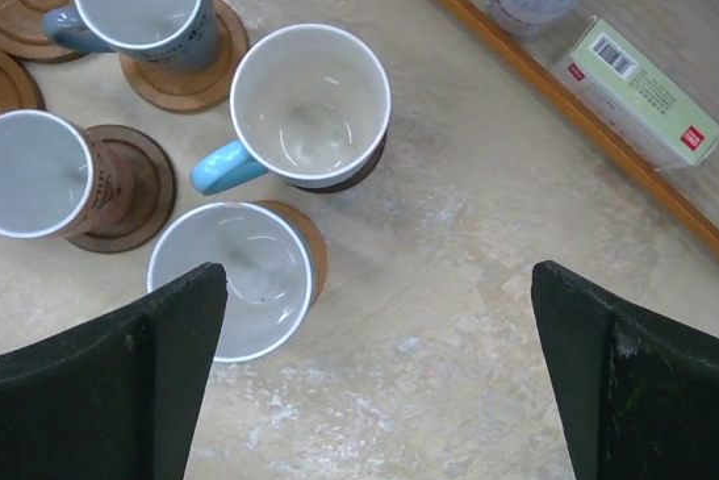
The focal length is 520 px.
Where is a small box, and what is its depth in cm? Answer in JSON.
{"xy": [623, 87], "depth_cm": 33.7}
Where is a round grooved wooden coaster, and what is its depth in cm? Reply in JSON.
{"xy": [172, 91], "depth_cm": 36.3}
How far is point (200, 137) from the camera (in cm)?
36.9
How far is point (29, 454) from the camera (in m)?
0.067
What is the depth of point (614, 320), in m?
0.098
